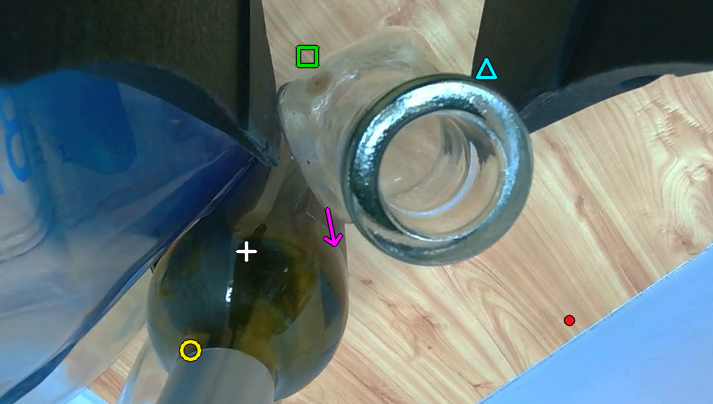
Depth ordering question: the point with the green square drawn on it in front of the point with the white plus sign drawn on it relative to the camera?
Nope
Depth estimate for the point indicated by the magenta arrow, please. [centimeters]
About 16.5 centimeters
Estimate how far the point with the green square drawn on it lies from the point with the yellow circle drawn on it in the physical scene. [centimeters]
About 23.7 centimeters
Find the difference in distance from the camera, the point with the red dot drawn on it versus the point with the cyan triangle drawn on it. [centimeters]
About 26.3 centimeters
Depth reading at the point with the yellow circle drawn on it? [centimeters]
About 11.1 centimeters
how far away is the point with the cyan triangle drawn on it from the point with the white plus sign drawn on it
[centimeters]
About 9.1 centimeters
